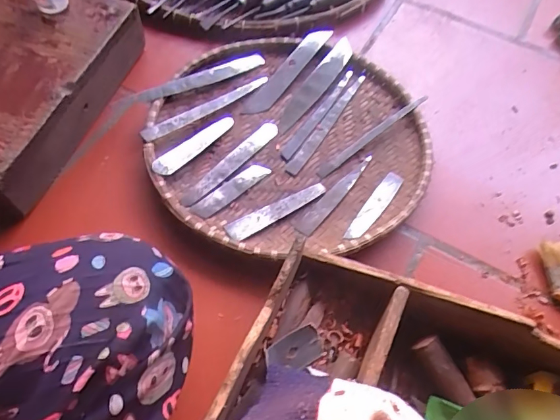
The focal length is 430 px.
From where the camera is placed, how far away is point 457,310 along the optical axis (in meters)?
0.35

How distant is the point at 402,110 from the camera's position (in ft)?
1.81

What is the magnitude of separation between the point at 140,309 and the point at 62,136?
0.903 ft

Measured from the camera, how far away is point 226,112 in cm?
55.2

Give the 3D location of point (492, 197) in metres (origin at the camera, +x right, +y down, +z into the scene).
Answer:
(0.256, -0.015, 0.520)

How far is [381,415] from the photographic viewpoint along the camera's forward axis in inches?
9.69

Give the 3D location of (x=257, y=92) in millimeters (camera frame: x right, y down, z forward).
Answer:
(-30, -158, 580)

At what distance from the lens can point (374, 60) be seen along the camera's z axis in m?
0.61

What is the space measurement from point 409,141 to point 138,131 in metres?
0.33

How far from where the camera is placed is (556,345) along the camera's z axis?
0.34 meters

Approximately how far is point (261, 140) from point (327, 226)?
0.14m

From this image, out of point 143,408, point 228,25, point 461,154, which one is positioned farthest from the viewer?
point 228,25

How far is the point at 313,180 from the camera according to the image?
51.9 centimetres

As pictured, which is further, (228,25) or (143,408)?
(228,25)

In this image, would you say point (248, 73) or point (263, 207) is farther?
point (248, 73)

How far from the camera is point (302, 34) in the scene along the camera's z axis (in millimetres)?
598

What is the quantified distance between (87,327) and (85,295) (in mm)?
23

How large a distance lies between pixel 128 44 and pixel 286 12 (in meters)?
0.23

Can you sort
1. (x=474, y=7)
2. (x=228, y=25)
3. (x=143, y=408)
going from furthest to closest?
(x=474, y=7) → (x=228, y=25) → (x=143, y=408)

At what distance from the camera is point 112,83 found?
0.53 metres

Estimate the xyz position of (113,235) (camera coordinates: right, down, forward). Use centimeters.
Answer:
(-13.3, 2.0, 34.5)

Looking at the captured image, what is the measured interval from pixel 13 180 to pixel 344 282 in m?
0.34
